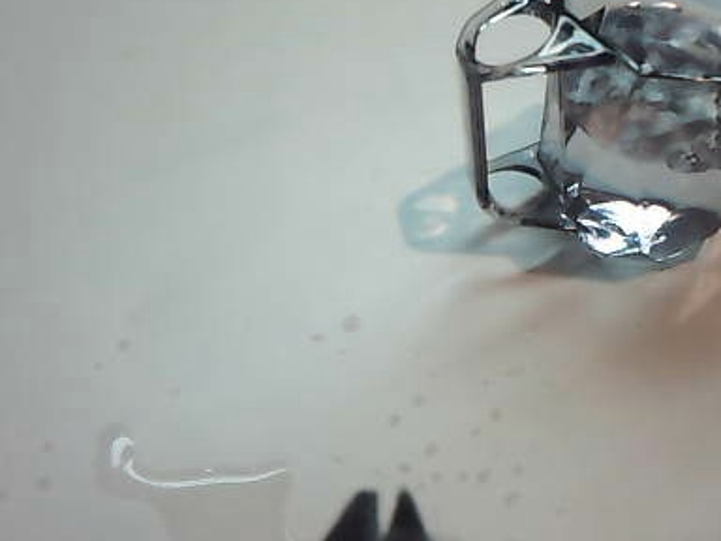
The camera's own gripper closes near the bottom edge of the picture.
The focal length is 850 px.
Prompt: What distance is the shallow puddle at (196, 502) from the robot's fingertips, in centimeters? Digits only.
Response: 18.2

